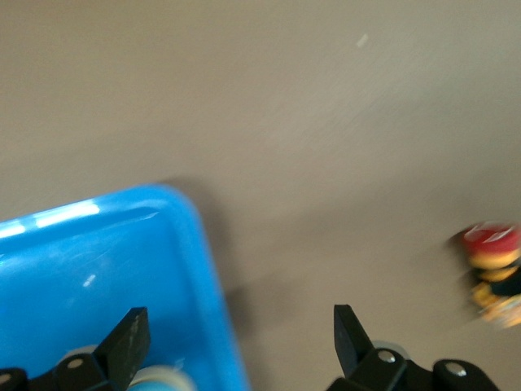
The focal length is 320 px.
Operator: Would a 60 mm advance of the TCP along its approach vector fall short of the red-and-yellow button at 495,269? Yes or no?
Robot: Yes.
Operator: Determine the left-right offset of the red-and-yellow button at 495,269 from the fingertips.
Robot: 198 mm right.
